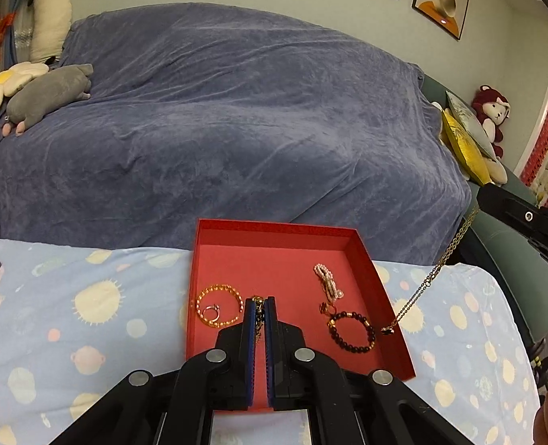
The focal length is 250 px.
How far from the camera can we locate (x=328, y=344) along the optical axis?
10.78 inches

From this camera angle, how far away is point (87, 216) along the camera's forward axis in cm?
66.3

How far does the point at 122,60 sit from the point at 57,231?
83.5 centimetres

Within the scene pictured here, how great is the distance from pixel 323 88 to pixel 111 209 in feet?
3.22

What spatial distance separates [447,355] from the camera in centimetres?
28.6

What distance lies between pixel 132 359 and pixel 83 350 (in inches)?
2.50

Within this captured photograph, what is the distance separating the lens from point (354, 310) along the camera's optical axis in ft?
1.05

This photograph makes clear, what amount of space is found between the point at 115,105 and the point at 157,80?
8.92 inches

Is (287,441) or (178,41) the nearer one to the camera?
(287,441)

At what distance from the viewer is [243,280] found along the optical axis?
1.054 feet

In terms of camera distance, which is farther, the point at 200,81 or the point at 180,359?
the point at 200,81

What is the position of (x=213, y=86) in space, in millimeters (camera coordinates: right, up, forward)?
(-234, 553, 876)

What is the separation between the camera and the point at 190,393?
0.06m

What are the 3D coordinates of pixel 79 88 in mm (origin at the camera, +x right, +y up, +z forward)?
(-817, 608, 708)

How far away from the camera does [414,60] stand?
1.20m

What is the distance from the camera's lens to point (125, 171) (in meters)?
0.63
